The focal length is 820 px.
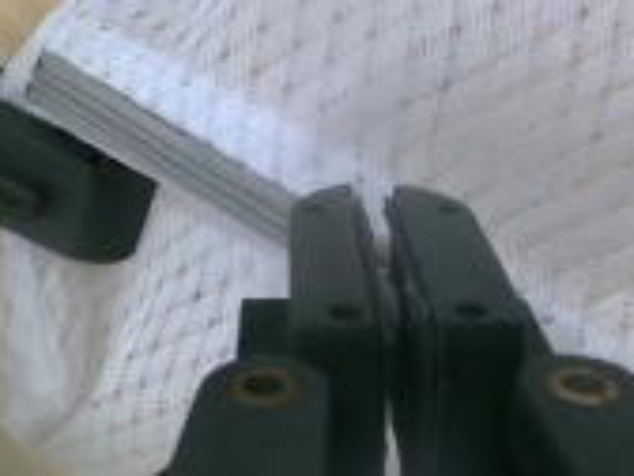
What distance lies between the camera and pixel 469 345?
0.245 feet

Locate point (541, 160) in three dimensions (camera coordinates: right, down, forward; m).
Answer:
(0.041, -0.014, 0.151)

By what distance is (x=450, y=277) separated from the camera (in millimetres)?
82

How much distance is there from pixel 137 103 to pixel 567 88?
0.254 feet

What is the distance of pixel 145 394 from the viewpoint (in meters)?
0.155

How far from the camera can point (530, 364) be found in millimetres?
73

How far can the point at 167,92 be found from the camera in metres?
0.135

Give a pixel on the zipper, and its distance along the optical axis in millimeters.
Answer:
[164, 141], 134 millimeters

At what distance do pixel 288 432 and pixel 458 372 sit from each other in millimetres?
19

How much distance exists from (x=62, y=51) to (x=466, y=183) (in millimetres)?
75

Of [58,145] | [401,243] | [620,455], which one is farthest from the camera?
[58,145]

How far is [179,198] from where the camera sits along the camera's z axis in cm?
14.5

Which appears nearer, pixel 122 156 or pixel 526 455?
pixel 526 455

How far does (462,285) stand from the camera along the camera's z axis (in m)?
0.080

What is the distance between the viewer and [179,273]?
5.98 inches

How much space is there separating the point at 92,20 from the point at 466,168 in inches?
2.83

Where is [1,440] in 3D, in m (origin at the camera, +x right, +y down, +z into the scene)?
(-0.092, 0.059, 0.239)
